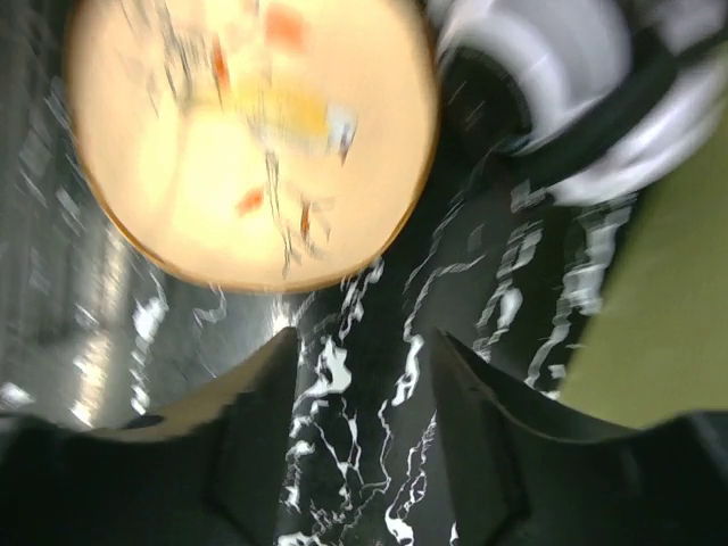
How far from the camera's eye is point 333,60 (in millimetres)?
261

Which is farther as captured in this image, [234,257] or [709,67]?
[234,257]

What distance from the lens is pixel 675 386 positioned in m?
0.317

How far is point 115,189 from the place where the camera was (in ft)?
0.820

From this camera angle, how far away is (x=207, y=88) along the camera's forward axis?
258 millimetres

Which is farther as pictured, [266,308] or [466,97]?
[266,308]

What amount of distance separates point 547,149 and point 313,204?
0.137 meters

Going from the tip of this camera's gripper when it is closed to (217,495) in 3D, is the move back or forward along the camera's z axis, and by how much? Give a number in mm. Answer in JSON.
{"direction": "back", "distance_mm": 82}

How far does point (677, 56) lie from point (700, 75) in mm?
14

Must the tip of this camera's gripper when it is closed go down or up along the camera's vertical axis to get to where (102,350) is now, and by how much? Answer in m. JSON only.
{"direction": "down", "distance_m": 0.029}

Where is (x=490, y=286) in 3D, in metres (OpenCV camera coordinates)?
(0.086, 0.006, 0.312)

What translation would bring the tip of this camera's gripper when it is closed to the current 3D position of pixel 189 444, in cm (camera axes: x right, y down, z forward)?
(-2.2, 0.2, -9.1)

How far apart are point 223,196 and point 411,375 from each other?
6.89 inches

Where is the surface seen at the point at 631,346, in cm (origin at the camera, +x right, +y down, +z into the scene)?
(19.0, 5.0, 31.9)

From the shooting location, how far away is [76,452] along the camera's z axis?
4.1cm

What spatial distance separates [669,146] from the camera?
208 millimetres

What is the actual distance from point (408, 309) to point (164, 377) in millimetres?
172

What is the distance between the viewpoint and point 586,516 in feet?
0.158

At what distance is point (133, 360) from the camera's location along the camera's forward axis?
0.294 metres

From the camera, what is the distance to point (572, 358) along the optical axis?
330 mm

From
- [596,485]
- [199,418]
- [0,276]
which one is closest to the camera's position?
[596,485]

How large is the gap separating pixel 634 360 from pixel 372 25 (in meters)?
0.287

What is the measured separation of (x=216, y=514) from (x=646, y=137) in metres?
0.227

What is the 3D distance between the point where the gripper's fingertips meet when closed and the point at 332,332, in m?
0.159

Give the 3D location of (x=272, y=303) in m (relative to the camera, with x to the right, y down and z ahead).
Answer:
(-0.064, 0.017, 0.297)

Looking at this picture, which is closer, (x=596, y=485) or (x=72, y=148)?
(x=596, y=485)

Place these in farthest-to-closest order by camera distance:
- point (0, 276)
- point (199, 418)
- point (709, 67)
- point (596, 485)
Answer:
point (0, 276) > point (709, 67) > point (199, 418) > point (596, 485)
